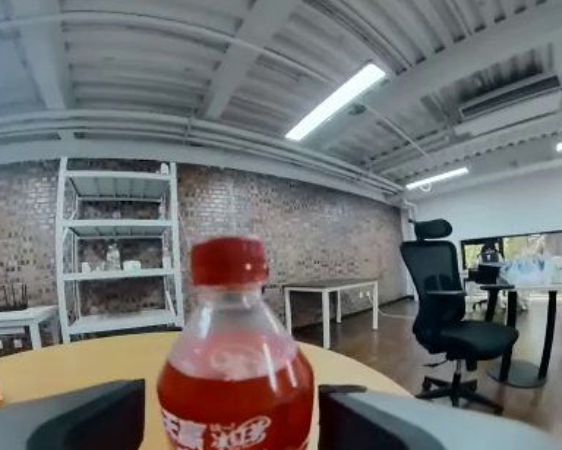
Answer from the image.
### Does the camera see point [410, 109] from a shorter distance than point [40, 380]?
no

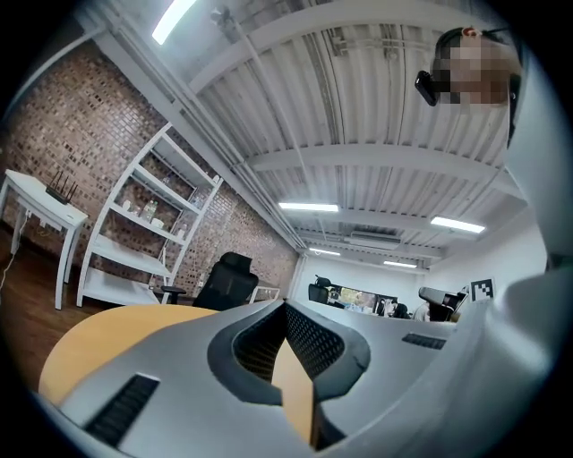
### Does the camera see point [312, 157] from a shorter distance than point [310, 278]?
yes

